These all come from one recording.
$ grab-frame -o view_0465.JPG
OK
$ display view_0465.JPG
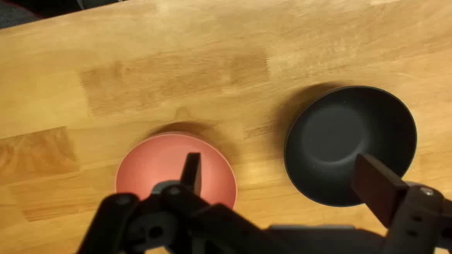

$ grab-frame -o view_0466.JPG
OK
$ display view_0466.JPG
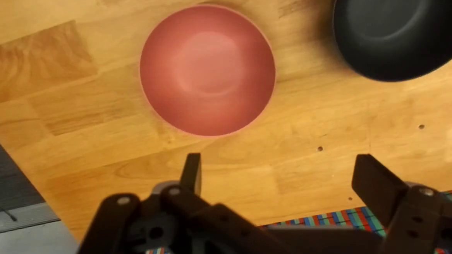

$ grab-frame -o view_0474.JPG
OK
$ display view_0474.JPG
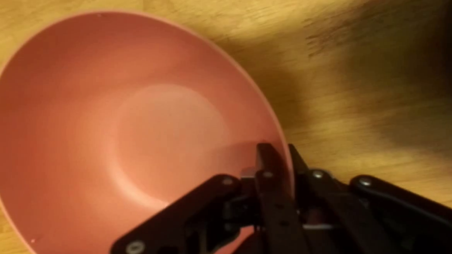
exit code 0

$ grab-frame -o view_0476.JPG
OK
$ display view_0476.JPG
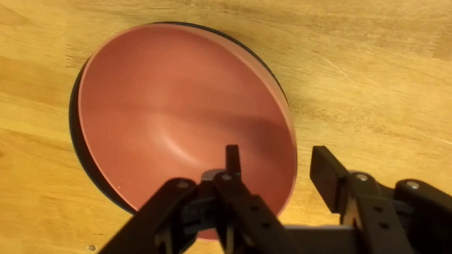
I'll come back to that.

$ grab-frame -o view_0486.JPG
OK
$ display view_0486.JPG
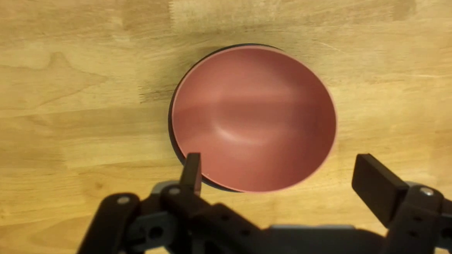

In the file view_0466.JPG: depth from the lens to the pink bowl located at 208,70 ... 0.418m
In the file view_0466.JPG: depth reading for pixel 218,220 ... 0.089m
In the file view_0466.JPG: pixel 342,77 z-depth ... 0.421m
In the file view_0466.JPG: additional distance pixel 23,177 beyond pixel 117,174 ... 1.058m
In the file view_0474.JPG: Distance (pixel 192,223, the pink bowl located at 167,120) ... 0.120m
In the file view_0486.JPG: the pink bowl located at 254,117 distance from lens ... 0.371m
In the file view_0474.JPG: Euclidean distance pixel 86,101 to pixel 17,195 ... 0.073m
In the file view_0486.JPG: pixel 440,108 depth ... 0.410m
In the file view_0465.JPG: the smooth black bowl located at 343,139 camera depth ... 0.433m
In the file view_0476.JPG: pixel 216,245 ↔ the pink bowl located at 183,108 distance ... 0.184m
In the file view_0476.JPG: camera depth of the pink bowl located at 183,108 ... 0.258m
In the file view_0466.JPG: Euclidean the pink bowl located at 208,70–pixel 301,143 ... 0.199m
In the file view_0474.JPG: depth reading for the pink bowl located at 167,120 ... 0.205m
